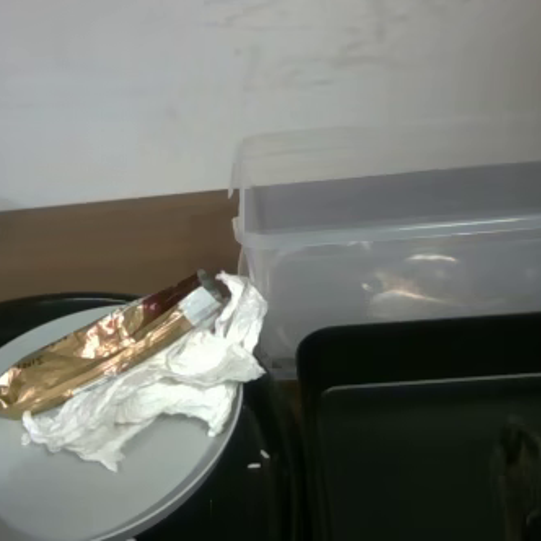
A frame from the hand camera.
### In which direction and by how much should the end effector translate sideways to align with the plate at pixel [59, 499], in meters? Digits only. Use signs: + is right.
-0.096

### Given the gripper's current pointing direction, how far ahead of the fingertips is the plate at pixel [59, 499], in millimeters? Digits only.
125

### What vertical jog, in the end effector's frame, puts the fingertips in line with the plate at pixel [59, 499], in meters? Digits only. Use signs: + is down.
0.166

